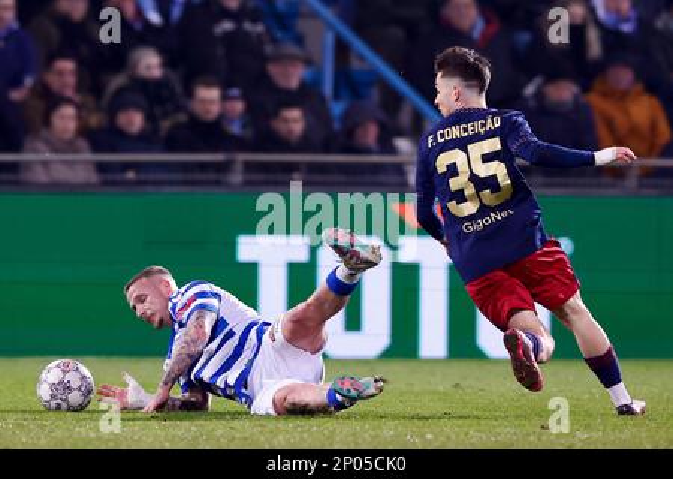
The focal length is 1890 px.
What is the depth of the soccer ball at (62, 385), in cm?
1101.6
